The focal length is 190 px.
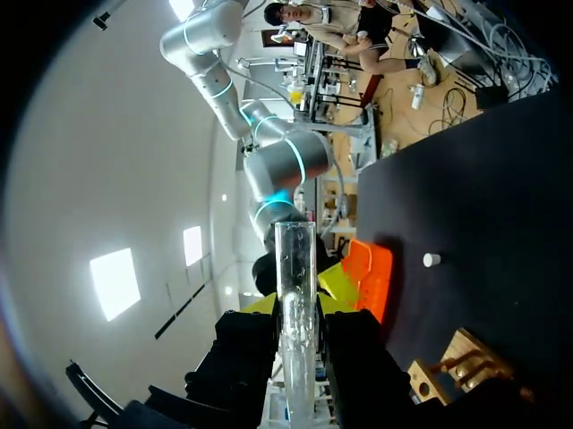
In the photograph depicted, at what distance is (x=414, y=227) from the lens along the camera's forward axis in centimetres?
32.8

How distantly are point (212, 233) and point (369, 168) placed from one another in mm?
3657

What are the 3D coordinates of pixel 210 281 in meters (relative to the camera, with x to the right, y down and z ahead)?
(-1.805, 1.234, 3.619)

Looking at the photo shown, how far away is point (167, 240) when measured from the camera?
2.171 meters

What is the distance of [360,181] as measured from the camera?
63.3 centimetres

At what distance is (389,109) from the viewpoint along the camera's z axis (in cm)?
154.6

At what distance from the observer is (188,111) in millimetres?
2297

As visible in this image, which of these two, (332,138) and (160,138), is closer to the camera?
(160,138)

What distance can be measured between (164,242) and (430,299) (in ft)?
8.851

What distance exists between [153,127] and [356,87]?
2940 mm

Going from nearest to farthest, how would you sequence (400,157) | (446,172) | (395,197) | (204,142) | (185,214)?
(446,172) < (400,157) < (395,197) < (185,214) < (204,142)

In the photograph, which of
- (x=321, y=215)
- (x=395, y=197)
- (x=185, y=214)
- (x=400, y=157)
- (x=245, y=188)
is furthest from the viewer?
(x=245, y=188)

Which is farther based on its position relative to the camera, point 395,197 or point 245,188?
point 245,188

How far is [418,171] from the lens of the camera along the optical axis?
0.306 metres

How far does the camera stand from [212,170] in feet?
11.552

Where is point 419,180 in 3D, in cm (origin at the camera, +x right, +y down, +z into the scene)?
(23.8, -8.5, 30.6)

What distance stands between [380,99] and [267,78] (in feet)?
14.906

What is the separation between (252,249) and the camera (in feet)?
17.359

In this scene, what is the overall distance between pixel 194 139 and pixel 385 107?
9.614 ft

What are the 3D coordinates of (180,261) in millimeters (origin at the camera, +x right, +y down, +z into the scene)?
(-1768, 575, 2488)

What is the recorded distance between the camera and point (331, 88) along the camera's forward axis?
3.464 metres

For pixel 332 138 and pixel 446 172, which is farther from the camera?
pixel 332 138

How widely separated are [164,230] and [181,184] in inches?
31.28
